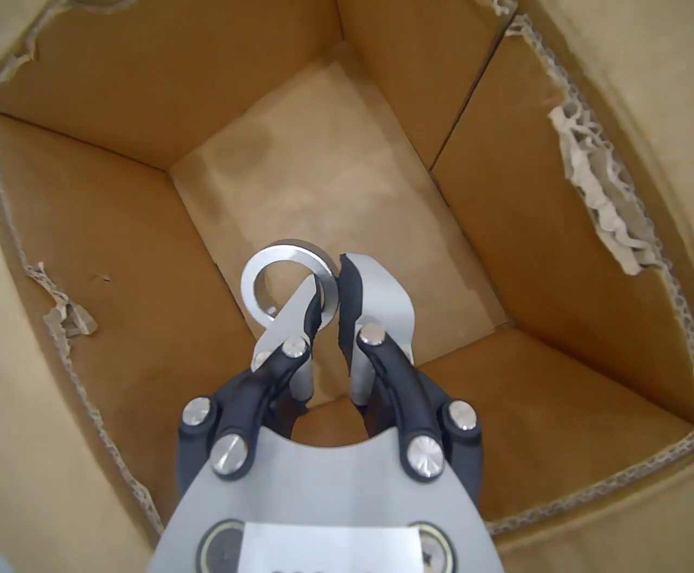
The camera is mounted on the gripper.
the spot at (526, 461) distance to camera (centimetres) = 10
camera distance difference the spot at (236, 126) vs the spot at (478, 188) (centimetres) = 9
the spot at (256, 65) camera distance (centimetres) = 19
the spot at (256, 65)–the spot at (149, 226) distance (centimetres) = 15
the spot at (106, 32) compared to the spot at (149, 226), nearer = spot at (106, 32)
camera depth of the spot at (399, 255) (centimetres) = 22
